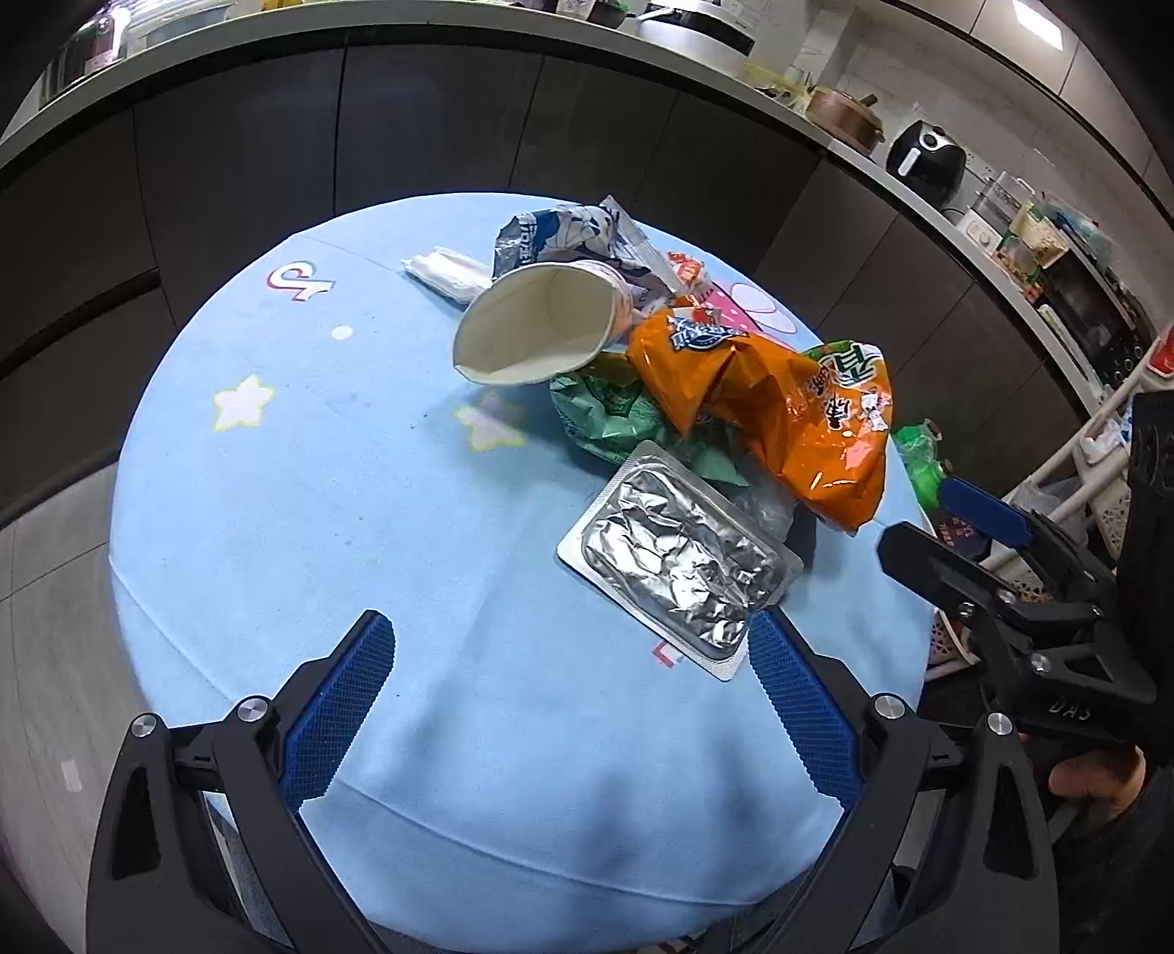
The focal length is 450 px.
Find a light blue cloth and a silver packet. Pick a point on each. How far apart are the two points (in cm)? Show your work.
Light blue cloth: at (536, 787), depth ≈ 13.7 cm
Silver packet: at (658, 541), depth ≈ 19.4 cm
Gap across the image ≈ 9.8 cm
Depth gap = 19.4 - 13.7 = 5.7 cm
Total distance = √(gap across the image² + depth gap²) = √(9.8² + 5.7²) = 11.3 cm
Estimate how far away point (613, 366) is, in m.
0.204
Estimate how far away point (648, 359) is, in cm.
18.6
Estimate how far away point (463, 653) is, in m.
0.158
